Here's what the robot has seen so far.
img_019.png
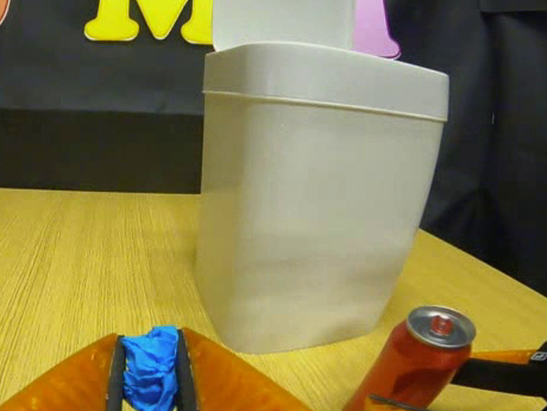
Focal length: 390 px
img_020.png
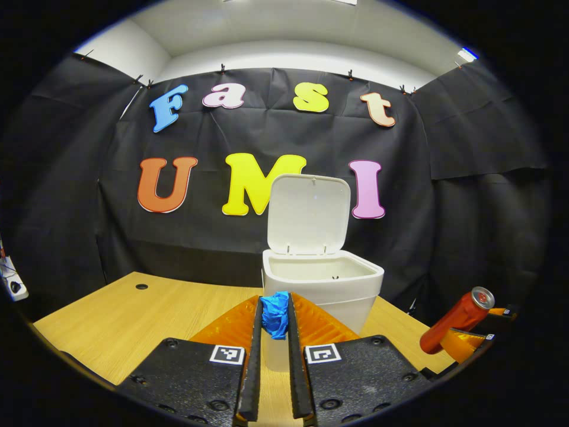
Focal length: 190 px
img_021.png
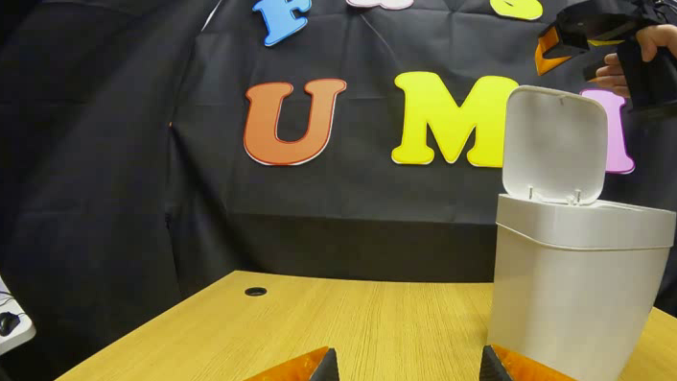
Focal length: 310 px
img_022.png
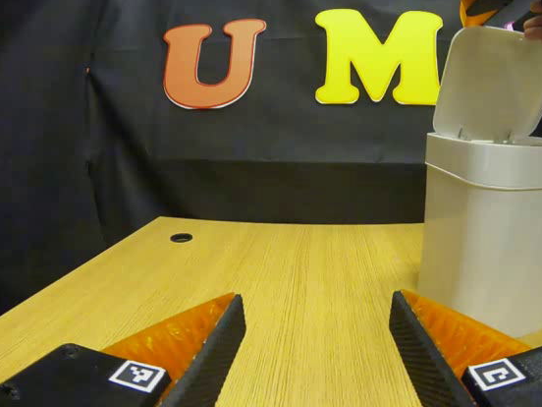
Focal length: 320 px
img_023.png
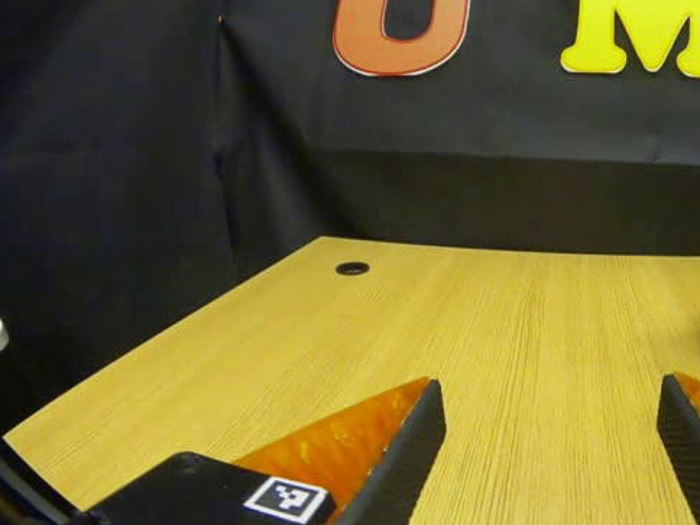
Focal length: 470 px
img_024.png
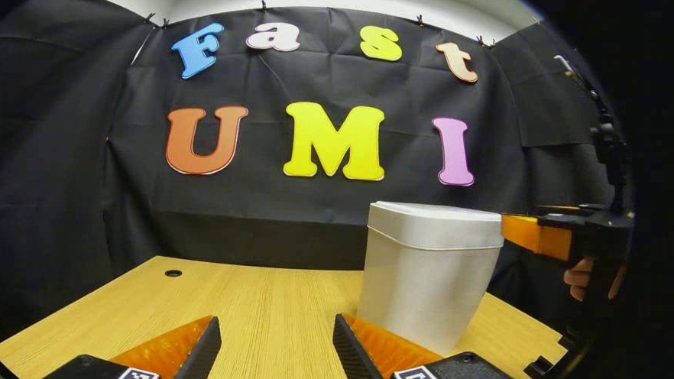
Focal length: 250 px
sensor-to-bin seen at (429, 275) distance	27.4 cm
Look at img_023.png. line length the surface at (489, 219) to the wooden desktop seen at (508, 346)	35.2 cm
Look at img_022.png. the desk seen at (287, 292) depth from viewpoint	46.4 cm
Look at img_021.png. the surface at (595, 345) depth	19.0 cm
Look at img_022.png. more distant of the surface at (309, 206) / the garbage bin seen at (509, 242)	The surface at (309, 206)
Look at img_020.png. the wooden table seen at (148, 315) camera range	36.7 cm
